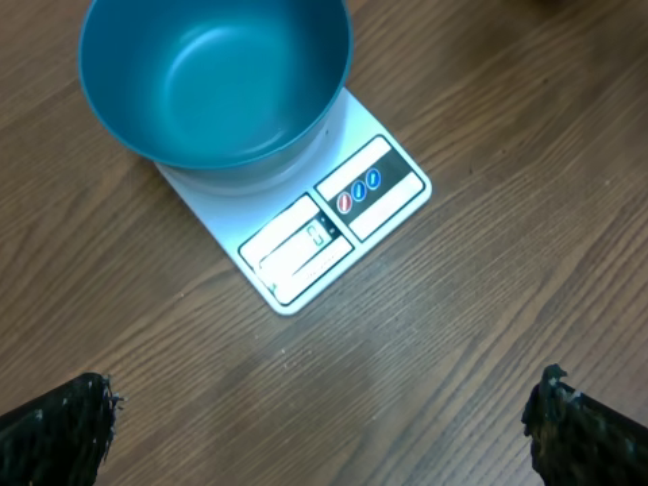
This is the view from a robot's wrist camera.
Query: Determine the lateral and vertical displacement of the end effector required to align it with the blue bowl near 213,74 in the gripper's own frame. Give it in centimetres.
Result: Shift 8.6 centimetres left and 4.2 centimetres up.
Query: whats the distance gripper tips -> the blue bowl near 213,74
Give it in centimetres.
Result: My estimate: 30.0 centimetres.
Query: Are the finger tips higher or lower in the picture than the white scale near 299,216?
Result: The finger tips are lower in the picture.
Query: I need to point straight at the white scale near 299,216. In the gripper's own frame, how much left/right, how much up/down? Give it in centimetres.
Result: Shift 2.0 centimetres left and 5.3 centimetres down.
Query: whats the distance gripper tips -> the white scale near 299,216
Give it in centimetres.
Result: My estimate: 23.8 centimetres.
